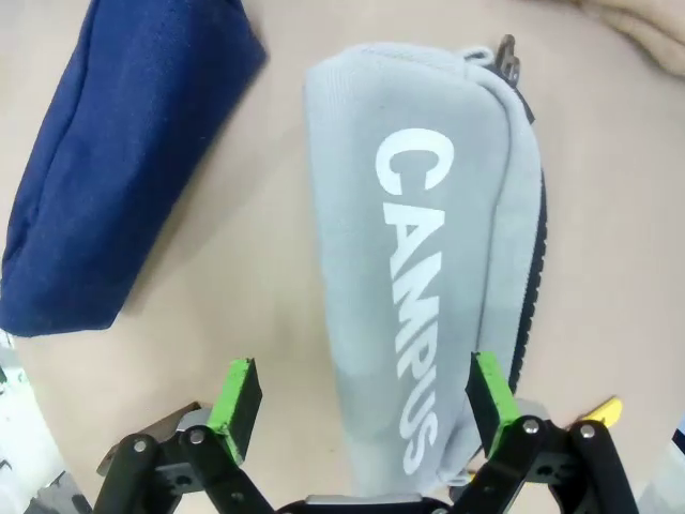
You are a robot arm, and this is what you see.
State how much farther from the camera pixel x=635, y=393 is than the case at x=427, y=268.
8.2cm
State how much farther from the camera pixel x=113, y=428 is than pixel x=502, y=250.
9.9cm
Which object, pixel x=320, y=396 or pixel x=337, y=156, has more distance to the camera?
pixel x=320, y=396
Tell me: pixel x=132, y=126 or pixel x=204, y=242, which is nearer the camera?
pixel x=132, y=126
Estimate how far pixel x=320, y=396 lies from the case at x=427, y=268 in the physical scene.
12.8cm
